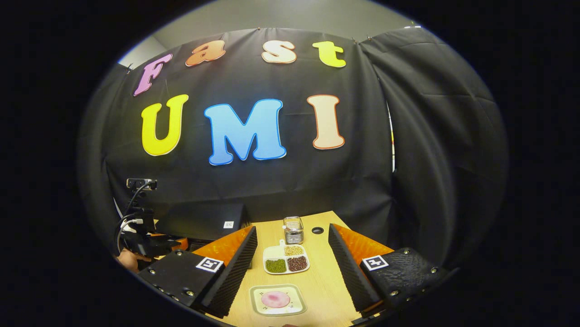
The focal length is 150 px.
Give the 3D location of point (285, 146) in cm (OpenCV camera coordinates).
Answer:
(-2.6, -10.2, 62.1)

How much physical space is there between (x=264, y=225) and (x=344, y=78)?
960 mm

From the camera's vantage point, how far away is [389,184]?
2.302 ft

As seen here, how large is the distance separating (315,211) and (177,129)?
2.688 ft

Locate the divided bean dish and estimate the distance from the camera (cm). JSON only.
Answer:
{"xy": [286, 260], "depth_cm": 40.5}

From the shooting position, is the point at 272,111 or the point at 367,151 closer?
the point at 272,111

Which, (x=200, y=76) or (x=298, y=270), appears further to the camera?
(x=200, y=76)

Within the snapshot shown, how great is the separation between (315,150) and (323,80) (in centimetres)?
40.9

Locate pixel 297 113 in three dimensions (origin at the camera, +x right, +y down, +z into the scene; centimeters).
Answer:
(2.6, -26.5, 60.2)

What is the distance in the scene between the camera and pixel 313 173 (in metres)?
0.675

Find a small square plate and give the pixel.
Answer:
(277, 309)

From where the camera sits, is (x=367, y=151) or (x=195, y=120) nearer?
(x=195, y=120)

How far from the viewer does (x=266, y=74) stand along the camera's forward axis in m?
0.532

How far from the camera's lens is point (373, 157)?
2.249 feet

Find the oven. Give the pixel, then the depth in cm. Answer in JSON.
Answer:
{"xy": [204, 220], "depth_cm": 38.8}

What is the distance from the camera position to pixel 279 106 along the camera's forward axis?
57.9cm

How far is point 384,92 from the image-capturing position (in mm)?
607

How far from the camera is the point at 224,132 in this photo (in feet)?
1.800

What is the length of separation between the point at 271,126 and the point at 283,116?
0.236ft

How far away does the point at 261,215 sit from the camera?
0.662m

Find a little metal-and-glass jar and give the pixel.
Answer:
(293, 230)
